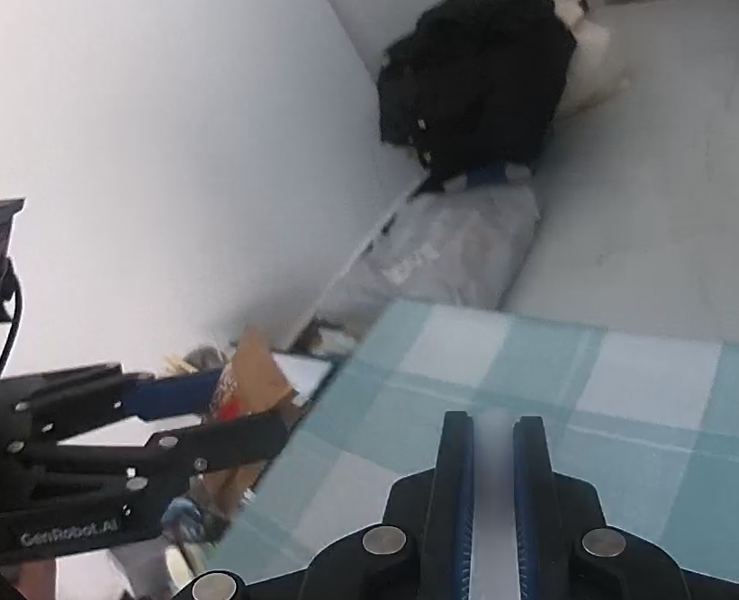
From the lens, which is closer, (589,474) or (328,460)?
(589,474)

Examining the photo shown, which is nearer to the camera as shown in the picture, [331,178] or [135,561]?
[135,561]

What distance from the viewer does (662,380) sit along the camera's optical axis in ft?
0.911

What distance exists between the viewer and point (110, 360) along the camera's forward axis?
0.956m

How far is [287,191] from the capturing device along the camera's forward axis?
3.896 feet

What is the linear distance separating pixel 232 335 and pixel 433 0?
1.084 meters

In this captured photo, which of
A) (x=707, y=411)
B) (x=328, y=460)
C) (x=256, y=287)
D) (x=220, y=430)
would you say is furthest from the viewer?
(x=256, y=287)

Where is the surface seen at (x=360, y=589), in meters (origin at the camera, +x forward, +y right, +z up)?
(0.070, -0.003, -0.040)

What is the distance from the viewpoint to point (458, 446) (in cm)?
11.3

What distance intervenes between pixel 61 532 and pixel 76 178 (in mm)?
908

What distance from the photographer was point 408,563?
3.03 inches

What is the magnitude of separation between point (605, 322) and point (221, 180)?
2.565 ft

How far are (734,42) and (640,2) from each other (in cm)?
76.8

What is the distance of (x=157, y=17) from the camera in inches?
36.72

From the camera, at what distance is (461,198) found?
46.28 inches

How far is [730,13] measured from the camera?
1.470 meters

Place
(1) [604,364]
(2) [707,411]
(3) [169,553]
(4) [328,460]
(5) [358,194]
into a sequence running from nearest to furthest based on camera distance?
(2) [707,411] → (1) [604,364] → (4) [328,460] → (3) [169,553] → (5) [358,194]

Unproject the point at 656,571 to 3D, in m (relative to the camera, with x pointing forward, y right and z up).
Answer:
(0.064, 0.038, -0.039)

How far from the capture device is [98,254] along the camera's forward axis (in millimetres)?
928

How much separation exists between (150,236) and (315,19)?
0.623 metres

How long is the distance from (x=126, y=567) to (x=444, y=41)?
1.179m

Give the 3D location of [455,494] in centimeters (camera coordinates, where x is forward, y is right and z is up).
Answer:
(9.3, 1.4, -3.4)

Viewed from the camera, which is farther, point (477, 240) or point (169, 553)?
point (477, 240)
